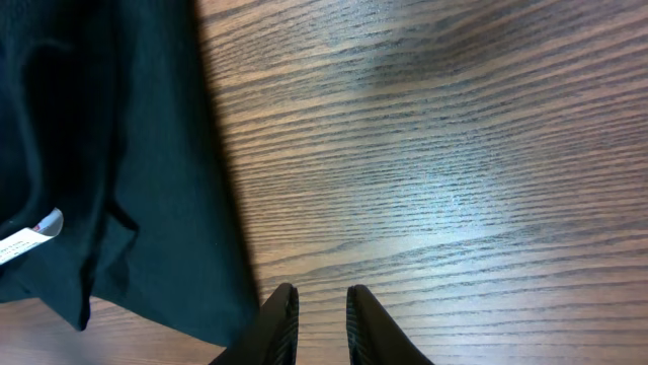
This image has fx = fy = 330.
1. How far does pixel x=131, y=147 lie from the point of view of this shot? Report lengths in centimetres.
I'd estimate 17 cm.
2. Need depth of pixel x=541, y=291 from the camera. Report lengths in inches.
The camera is 6 in from pixel x=541, y=291.
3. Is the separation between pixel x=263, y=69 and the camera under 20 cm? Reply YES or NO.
YES
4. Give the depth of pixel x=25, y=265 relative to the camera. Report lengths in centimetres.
I'd say 26 cm.
